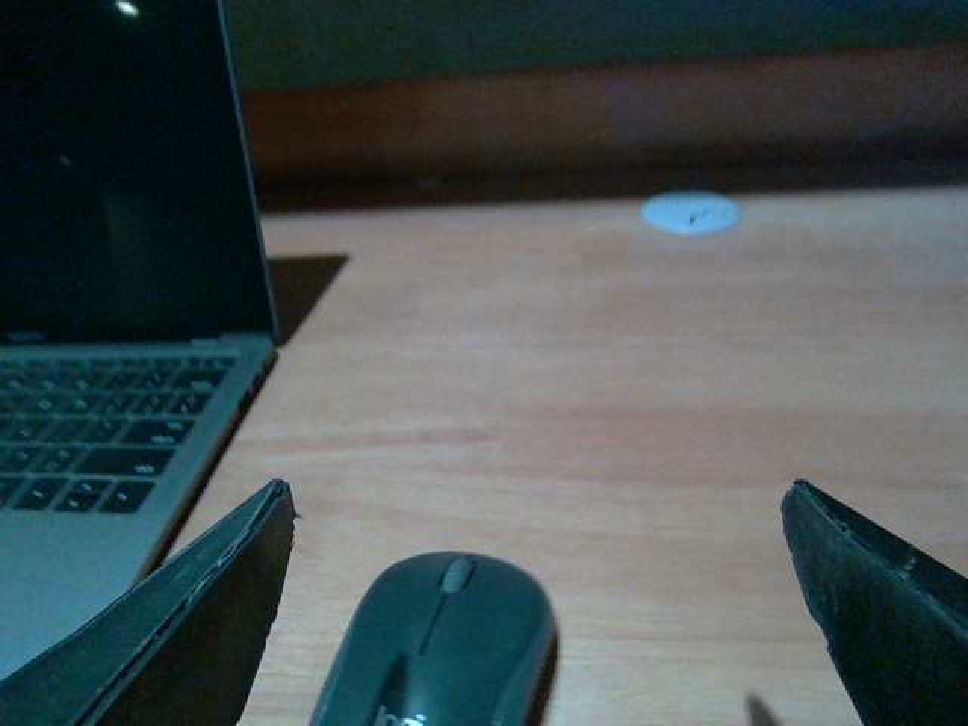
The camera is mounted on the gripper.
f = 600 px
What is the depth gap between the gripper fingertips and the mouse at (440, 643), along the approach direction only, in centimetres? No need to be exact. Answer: 2 cm
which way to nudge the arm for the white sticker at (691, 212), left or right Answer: Right
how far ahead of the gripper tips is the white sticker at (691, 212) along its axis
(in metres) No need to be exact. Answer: 0.36 m
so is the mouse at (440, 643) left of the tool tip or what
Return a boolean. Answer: True
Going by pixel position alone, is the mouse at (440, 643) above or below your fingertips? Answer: Below
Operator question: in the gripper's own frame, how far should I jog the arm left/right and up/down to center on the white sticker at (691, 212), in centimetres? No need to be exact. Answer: Right 14 cm, down 5 cm
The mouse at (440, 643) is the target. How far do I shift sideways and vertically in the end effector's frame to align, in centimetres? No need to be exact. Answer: Left 2 cm, down 7 cm
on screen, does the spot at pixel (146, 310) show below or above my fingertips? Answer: Above
